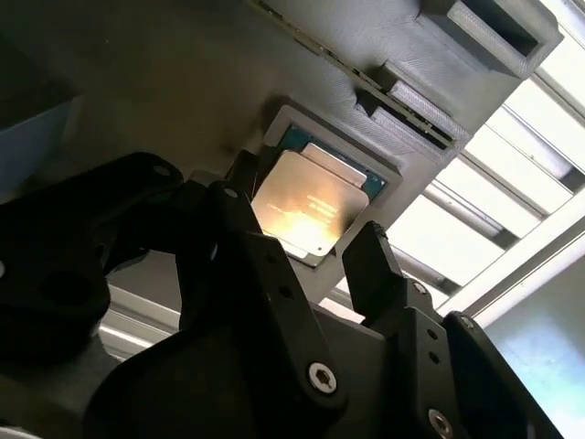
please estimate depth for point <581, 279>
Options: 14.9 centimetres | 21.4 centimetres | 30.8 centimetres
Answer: 21.4 centimetres
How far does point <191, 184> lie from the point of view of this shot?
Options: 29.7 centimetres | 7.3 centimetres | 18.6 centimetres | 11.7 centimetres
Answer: 11.7 centimetres
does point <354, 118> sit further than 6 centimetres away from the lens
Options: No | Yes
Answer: Yes
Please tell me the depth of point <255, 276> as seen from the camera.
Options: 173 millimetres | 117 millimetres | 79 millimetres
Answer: 79 millimetres
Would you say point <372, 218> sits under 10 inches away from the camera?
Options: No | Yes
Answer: Yes
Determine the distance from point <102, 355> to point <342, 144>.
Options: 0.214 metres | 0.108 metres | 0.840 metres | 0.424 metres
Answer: 0.108 metres
